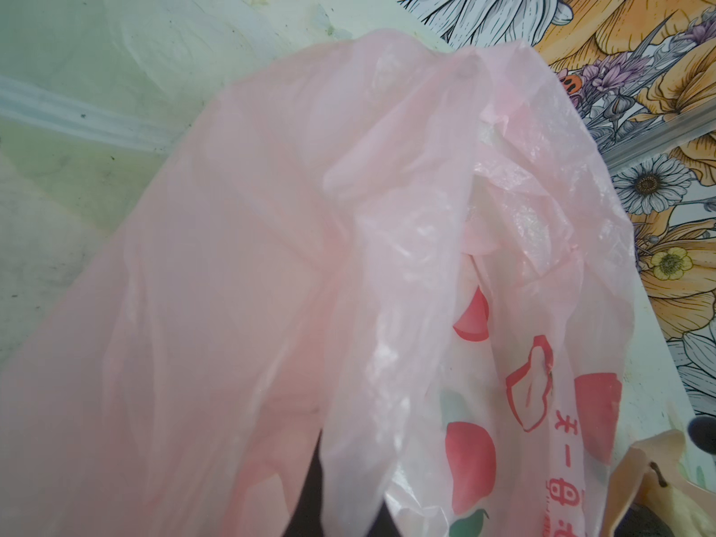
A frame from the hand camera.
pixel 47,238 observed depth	114mm
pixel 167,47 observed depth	169mm
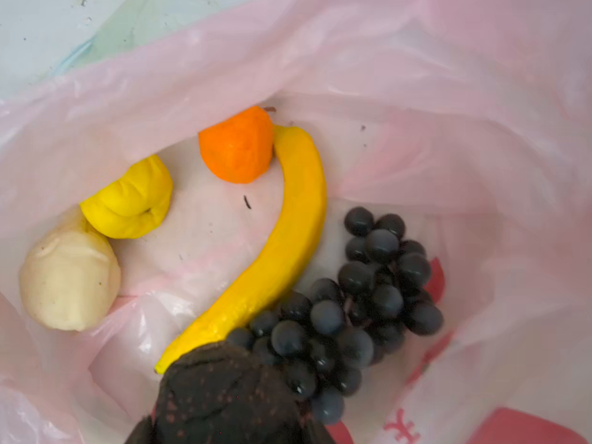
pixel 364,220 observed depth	217mm
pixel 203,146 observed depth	210mm
